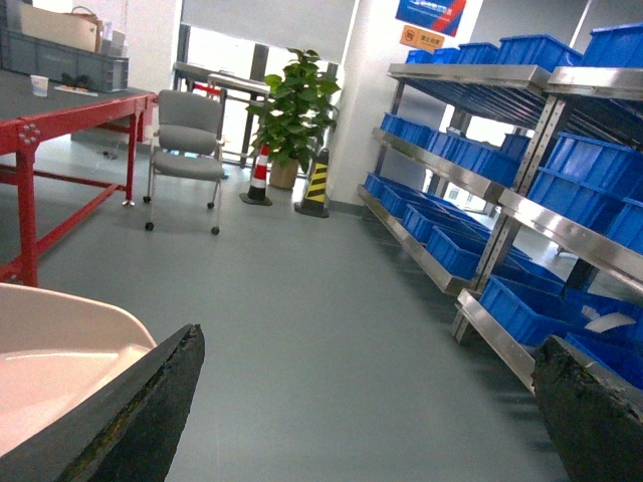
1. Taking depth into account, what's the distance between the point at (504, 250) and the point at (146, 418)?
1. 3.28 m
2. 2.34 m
2
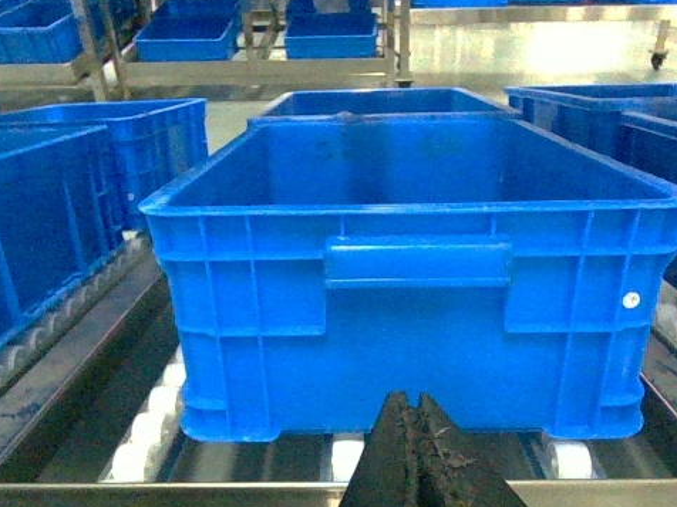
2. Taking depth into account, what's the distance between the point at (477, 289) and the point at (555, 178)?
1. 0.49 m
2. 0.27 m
2
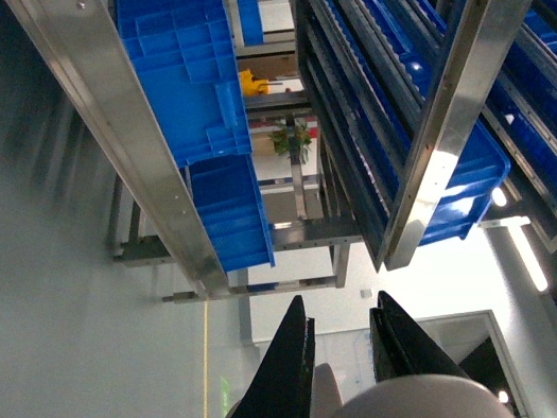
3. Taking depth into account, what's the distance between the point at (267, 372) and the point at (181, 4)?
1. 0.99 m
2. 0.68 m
2
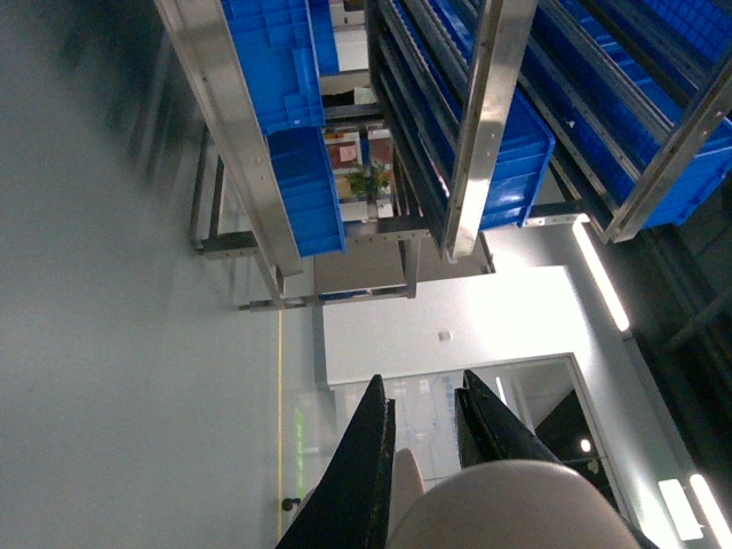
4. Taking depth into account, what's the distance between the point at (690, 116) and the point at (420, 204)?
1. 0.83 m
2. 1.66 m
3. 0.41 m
1
